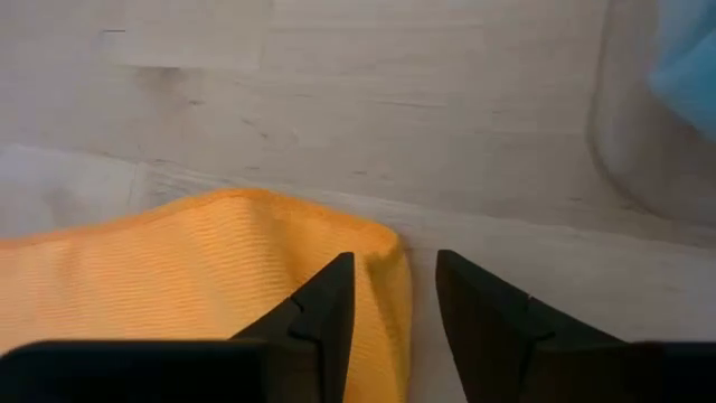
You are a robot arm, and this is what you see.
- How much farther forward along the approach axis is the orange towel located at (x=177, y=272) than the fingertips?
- 3.2 cm
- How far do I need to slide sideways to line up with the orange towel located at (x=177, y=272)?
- left 8.6 cm
